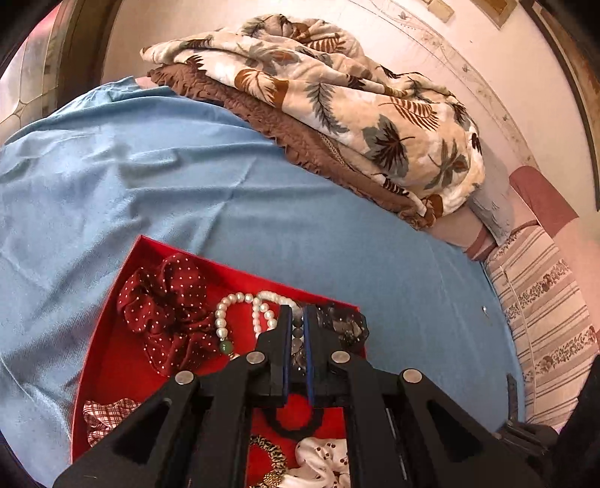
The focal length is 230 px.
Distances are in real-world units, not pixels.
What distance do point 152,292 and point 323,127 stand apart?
1.373ft

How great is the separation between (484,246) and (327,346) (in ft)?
3.181

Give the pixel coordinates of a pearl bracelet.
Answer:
(240, 312)

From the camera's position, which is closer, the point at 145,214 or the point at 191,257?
the point at 191,257

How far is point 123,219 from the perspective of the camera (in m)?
0.195

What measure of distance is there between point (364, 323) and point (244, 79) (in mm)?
467

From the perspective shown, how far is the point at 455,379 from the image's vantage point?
296 millimetres

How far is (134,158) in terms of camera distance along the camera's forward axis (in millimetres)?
249

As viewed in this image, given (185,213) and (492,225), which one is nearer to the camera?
(185,213)

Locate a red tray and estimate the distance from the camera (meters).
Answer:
(113,353), 0.122 meters

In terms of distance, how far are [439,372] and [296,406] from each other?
10.61 inches

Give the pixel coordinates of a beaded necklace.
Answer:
[297,338]

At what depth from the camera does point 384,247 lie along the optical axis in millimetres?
427

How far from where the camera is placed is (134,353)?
133mm

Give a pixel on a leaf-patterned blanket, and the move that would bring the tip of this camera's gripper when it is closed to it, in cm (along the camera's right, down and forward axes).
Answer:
(338,94), offset (8.4, -36.7, 26.9)

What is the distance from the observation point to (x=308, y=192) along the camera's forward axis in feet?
1.351

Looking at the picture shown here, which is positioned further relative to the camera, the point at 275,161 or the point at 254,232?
the point at 275,161

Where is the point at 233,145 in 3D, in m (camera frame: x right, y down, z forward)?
(-0.116, -0.191, 0.371)

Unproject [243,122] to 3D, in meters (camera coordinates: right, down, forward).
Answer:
(-0.115, -0.269, 0.416)

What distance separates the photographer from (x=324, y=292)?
0.287 meters

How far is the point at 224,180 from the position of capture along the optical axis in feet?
1.037
